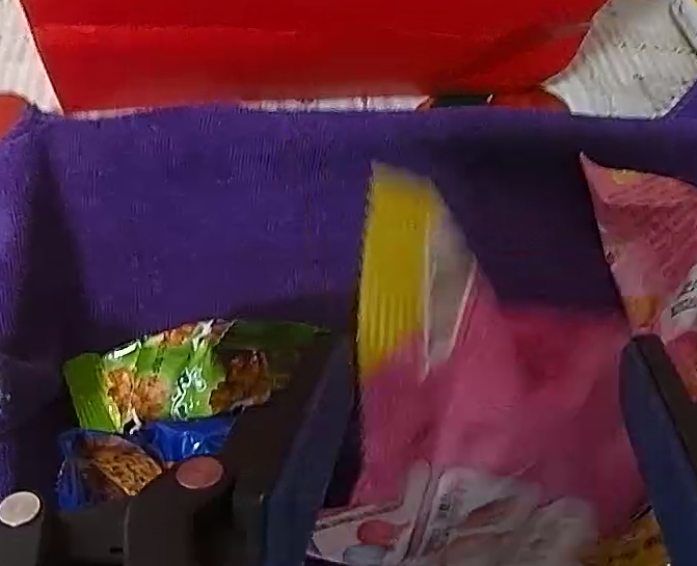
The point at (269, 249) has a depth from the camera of 0.219 metres.
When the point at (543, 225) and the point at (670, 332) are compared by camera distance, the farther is the point at (543, 225).
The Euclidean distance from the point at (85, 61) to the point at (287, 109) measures 0.084 metres.
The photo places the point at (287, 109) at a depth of 0.211 metres.
